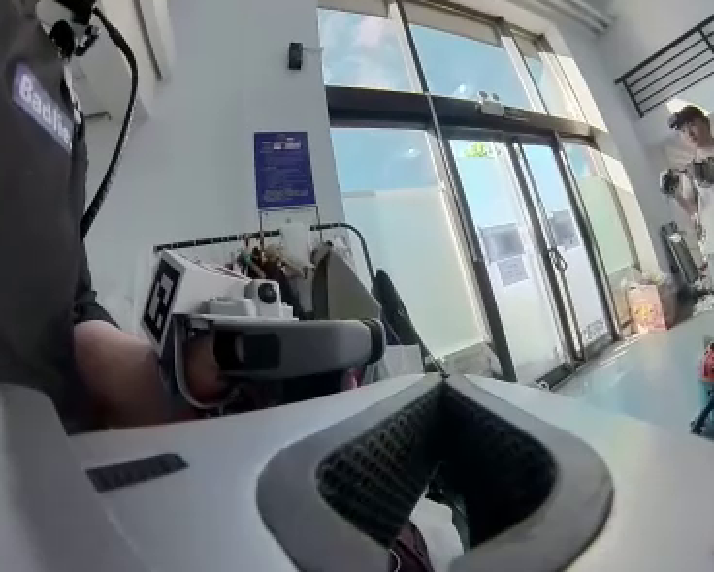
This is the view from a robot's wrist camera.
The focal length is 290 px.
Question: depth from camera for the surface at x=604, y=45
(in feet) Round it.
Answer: Roughly 9ft.

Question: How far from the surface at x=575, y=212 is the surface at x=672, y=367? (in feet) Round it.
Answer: Roughly 6ft.

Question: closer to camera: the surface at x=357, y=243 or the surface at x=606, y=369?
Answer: The surface at x=357, y=243.

